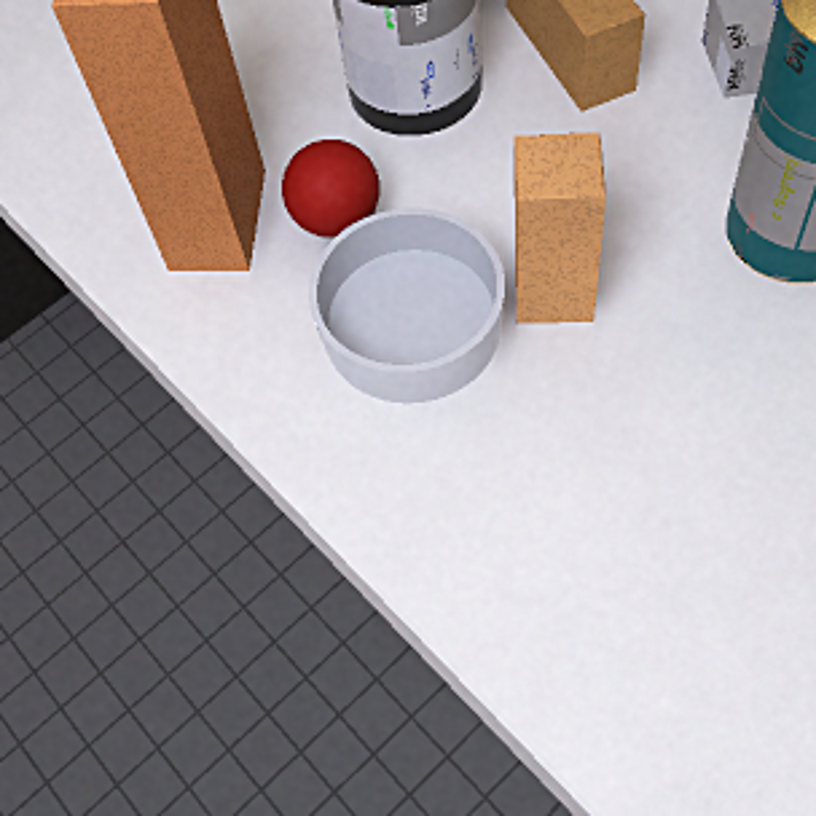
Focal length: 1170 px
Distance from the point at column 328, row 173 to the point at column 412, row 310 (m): 0.066 m
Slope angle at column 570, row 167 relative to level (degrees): 0 degrees
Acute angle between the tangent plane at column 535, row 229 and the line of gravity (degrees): 0 degrees
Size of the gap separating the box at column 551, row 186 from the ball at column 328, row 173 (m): 0.061 m
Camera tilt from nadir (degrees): 28 degrees
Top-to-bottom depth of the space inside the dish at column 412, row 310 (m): 0.023 m
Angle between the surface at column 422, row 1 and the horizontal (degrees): 90 degrees
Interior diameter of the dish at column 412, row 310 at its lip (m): 0.071 m
